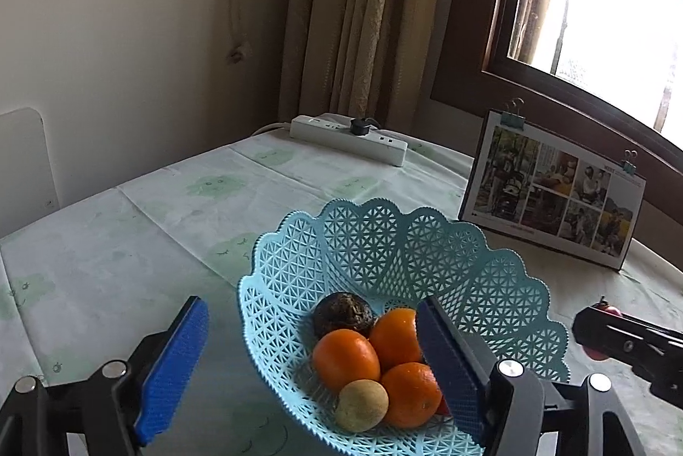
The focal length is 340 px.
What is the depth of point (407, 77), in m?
0.735
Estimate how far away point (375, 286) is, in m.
0.262
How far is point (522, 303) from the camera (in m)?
0.210
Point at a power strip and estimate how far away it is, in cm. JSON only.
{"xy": [375, 145], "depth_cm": 49.6}
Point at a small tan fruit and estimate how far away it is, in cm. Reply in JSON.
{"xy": [363, 403], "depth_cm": 14.2}
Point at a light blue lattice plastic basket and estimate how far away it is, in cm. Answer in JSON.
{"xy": [390, 257], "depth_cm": 27.3}
